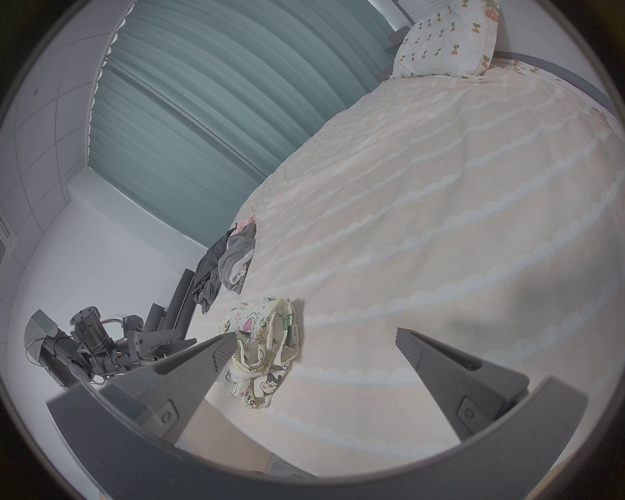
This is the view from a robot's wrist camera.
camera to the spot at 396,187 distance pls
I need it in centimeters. roughly 26 centimeters
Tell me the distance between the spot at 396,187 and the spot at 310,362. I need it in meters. roughly 0.31 meters
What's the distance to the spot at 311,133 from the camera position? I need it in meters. roughly 1.28 meters
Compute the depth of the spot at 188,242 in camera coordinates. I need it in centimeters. roughly 223 centimeters
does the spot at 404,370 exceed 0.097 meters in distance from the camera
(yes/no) yes
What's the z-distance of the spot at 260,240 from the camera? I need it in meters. roughly 0.62 meters
